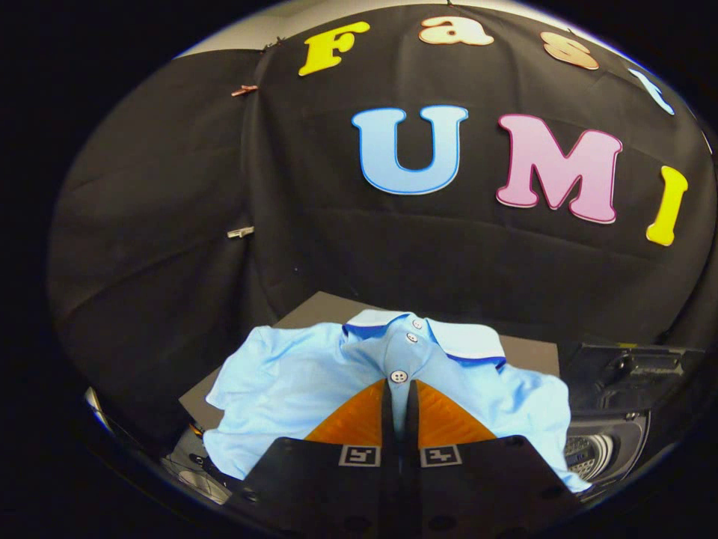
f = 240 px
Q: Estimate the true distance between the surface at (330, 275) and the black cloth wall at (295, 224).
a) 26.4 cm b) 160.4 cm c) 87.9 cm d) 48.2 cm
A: a
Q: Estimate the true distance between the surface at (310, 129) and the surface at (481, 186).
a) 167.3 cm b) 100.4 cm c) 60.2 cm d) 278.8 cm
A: c
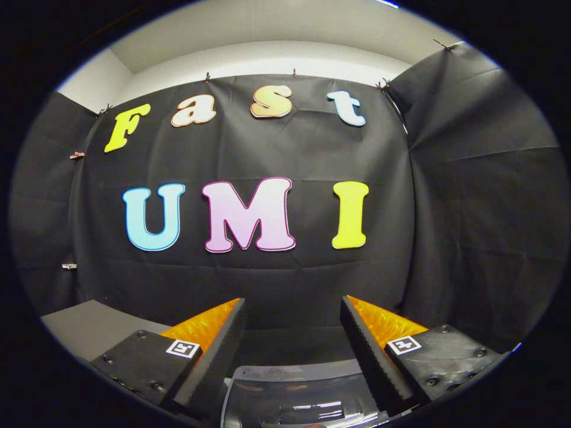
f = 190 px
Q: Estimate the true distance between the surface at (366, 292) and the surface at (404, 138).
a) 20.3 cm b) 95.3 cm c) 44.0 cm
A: b
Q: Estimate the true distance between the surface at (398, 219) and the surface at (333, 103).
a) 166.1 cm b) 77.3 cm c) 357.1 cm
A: b
